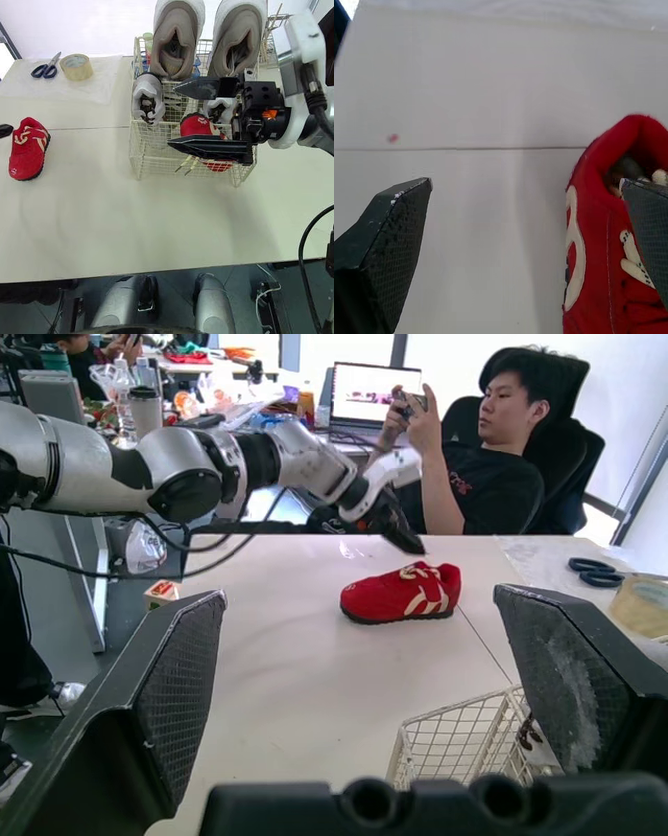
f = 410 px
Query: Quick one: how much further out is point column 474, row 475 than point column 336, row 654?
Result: Roughly 53.2 centimeters.
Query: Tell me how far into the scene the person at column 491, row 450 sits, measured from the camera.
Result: Roughly 104.2 centimeters.
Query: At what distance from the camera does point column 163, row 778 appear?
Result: Roughly 6.6 centimeters.
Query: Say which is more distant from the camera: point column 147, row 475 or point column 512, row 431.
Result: Point column 512, row 431.
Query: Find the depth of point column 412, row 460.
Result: Roughly 49.4 centimeters.
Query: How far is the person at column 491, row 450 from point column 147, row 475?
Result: Roughly 92.9 centimeters.
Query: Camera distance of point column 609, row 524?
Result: Roughly 102.8 centimeters.
